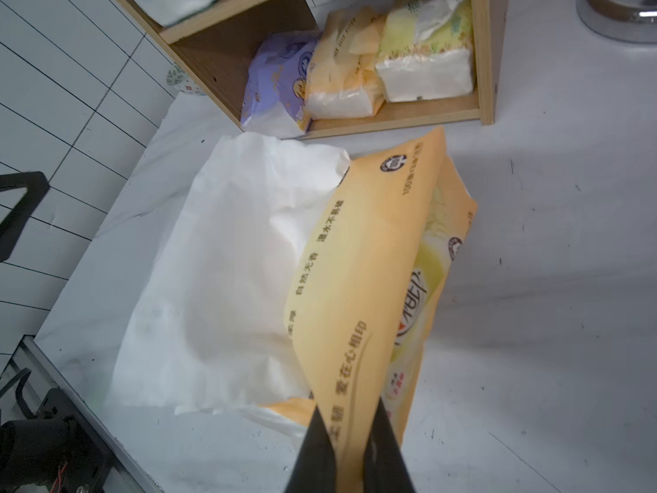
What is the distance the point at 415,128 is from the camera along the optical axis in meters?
0.33

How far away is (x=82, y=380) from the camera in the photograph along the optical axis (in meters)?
0.45

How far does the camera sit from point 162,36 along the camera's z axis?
32.3 centimetres

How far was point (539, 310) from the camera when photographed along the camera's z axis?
0.21m

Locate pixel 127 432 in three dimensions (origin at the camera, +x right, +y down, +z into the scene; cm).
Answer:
(-23.3, 20.3, 36.7)

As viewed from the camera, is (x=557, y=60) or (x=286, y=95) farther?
(x=286, y=95)

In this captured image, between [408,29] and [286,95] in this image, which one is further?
[286,95]

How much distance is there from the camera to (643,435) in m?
0.16

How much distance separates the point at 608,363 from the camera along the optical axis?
17.6 centimetres

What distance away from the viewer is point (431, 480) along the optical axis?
0.20m

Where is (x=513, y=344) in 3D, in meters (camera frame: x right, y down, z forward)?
(0.137, 0.067, 0.206)

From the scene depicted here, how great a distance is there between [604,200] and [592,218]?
0.02 metres

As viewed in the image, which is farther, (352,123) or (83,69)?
(83,69)

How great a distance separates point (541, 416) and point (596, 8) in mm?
343

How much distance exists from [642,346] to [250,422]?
0.32 meters

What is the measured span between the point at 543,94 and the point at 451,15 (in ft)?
0.37

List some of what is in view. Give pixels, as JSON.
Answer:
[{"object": "pale orange tissue box", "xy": [372, 262]}]

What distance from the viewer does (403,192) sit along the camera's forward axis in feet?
0.34
